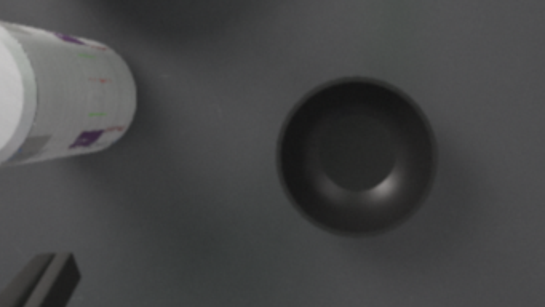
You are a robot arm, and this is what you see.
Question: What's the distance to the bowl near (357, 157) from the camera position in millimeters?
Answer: I'd say 335 mm.

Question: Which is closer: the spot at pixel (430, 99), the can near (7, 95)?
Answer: Pretty sure it's the can near (7, 95).

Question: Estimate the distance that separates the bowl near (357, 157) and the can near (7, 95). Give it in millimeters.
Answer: It comes to 192 mm.

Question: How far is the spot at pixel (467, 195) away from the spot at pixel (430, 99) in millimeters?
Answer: Around 64 mm.

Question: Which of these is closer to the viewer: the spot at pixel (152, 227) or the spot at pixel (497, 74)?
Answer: The spot at pixel (497, 74) is nearer.

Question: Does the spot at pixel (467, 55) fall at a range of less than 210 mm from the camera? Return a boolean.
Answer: false

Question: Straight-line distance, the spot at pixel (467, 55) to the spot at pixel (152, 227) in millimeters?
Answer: The distance is about 234 mm.

